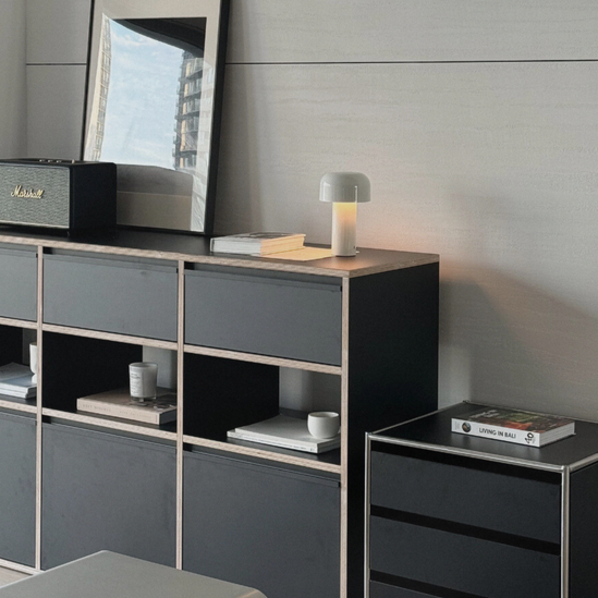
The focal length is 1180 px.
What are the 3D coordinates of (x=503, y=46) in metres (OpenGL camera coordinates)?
(0.54, 0.67, -3.15)

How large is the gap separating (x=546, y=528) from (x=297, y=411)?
3.40 ft

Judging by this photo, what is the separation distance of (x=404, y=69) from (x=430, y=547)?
1.32 meters

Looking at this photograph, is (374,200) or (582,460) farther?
(374,200)

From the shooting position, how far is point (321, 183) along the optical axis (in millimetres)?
3193

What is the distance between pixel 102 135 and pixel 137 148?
0.49 feet

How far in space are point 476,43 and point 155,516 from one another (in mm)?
1589

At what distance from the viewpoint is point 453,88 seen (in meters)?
3.24

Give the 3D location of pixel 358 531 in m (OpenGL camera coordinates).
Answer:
(0.15, -0.60, -3.03)

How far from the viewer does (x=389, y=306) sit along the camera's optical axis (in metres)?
3.08

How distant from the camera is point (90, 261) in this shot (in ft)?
11.2

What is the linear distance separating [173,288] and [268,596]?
0.87m

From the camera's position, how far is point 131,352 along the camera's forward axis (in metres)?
3.86

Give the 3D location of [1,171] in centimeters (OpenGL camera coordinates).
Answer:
(-94, 40, -374)

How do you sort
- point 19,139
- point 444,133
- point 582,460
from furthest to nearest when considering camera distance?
point 19,139
point 444,133
point 582,460

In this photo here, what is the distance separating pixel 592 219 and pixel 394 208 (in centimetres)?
58

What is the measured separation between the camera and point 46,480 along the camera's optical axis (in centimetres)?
359

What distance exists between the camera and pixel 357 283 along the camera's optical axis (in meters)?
2.96

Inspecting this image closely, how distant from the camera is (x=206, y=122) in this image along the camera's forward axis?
3607 mm

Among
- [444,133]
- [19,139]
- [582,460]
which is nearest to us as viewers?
[582,460]

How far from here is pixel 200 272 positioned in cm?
320

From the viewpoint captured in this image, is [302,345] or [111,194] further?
[111,194]

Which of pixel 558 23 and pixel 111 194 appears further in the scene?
pixel 111 194
